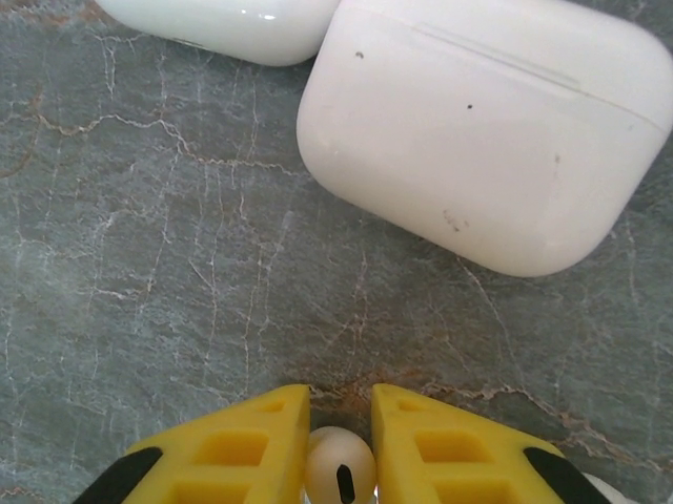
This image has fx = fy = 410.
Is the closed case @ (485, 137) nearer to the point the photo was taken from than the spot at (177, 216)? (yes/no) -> yes
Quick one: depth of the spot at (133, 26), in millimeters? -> Its depth is about 90 millimeters.
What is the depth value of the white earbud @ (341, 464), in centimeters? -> Close to 7.8 centimeters.
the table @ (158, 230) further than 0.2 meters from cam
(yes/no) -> no
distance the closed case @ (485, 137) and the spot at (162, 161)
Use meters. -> Approximately 0.077 meters.
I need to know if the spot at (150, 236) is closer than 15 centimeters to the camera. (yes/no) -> yes
